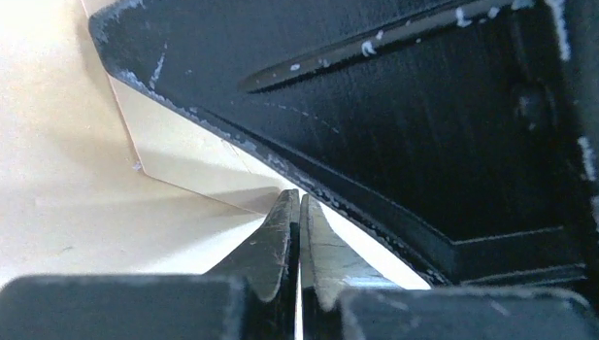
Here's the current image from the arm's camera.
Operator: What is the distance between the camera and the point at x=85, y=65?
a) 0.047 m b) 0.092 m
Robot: b
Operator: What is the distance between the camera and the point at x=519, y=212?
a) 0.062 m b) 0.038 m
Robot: a
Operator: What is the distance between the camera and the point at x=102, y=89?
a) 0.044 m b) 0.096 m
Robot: b
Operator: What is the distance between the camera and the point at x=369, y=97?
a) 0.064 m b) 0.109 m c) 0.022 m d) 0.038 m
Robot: a
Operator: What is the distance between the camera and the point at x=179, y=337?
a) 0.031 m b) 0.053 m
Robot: a
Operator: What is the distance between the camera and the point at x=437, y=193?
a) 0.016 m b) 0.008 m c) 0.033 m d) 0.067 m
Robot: d
